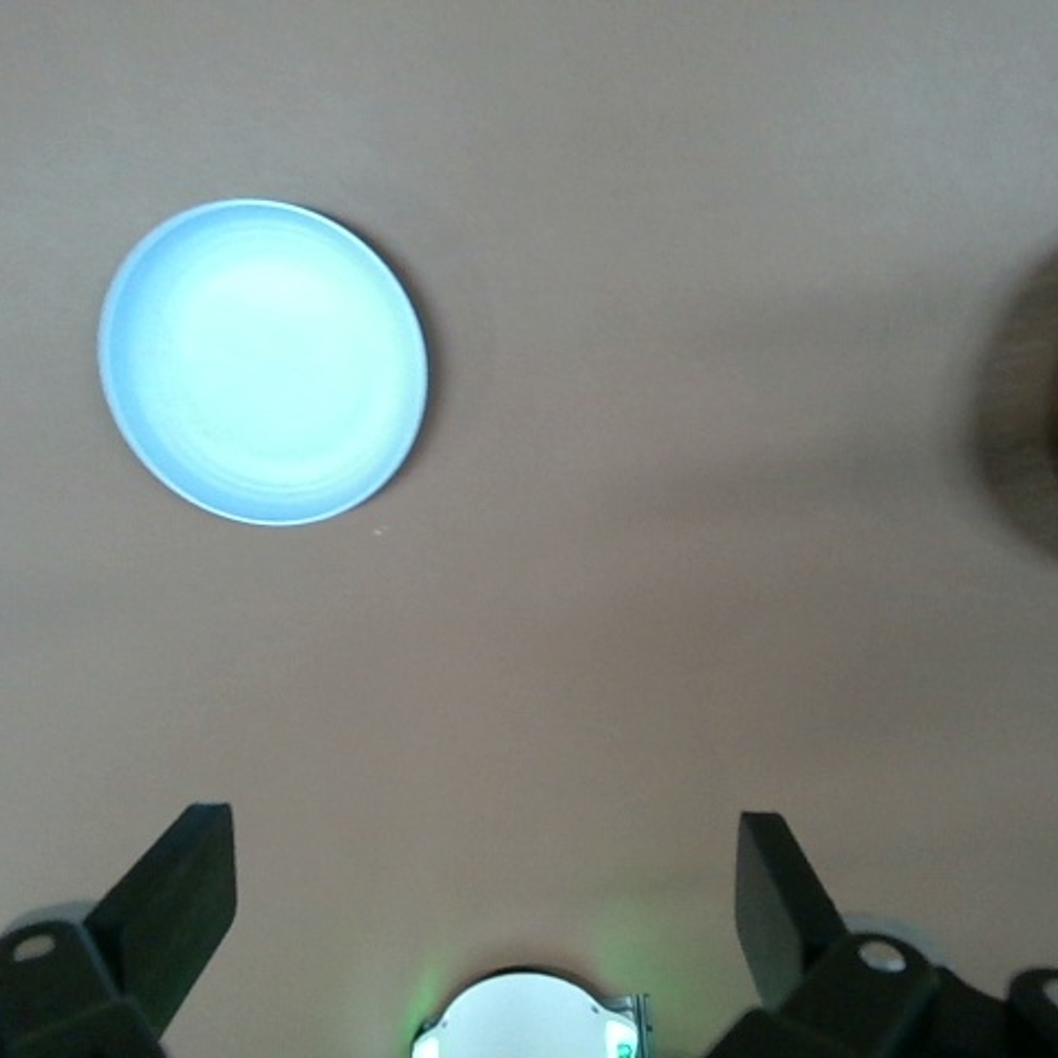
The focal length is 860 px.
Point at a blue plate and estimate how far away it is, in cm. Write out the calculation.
Location: (261, 351)
Edges: (100, 362), (426, 362)
Apparent span = 426 − 100 = 326 px
True span ≈ 20.0 cm
Distance = focal length × true span / apparent span = 860 × 20.0 / 326 = 52.8 cm
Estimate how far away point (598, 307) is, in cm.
53.7
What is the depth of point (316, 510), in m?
0.56
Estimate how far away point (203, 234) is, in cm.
51.0
